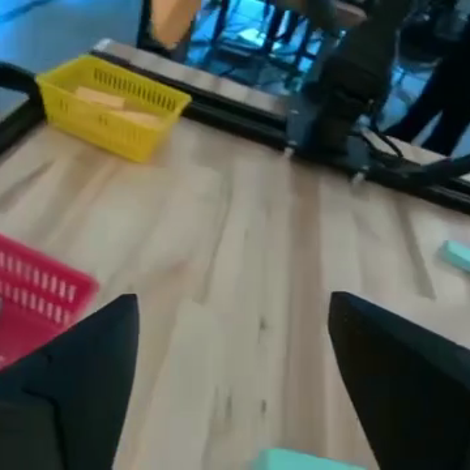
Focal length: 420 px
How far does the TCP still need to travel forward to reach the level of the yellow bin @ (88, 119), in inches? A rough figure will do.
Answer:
~16 inches.
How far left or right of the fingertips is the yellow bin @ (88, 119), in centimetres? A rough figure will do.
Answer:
Left by 13 centimetres.
